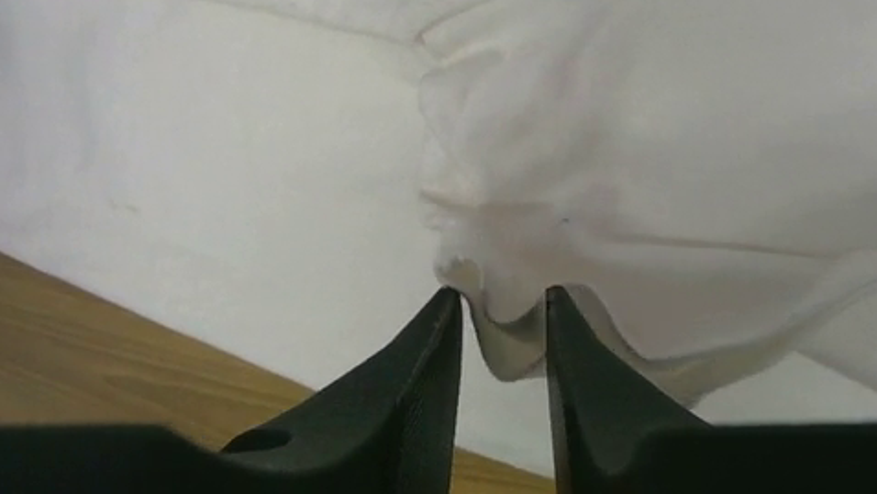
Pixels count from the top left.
How far in front of the end effector tip, along its axis, is the white cloth @ (754, 30)?
[A] 1.9 centimetres
[B] 4.0 centimetres
=> B
does the gripper need to shift left to line up with the white cloth @ (754, 30)
[A] No
[B] Yes
=> A
